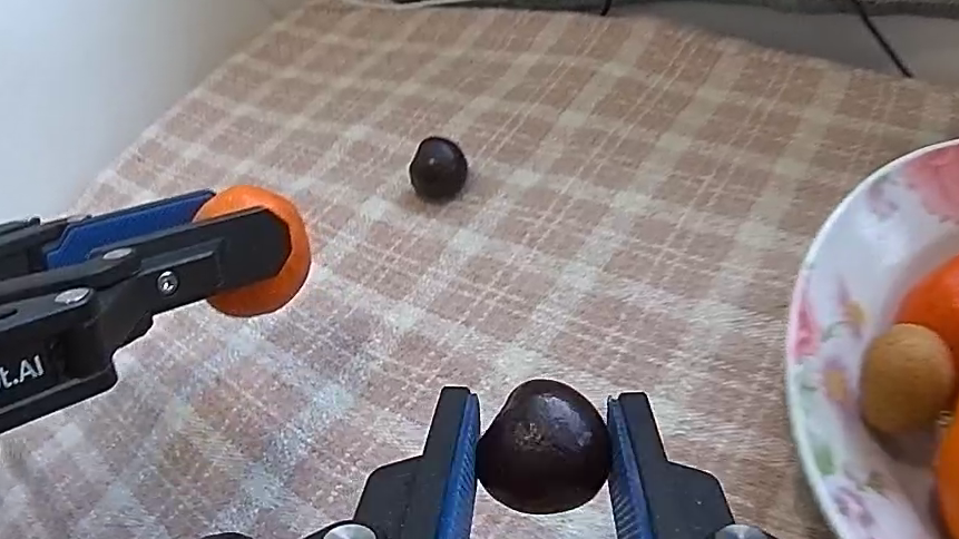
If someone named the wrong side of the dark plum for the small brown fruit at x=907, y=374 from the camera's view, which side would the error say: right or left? Left.
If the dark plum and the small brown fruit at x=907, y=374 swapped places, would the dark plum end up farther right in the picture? Yes.
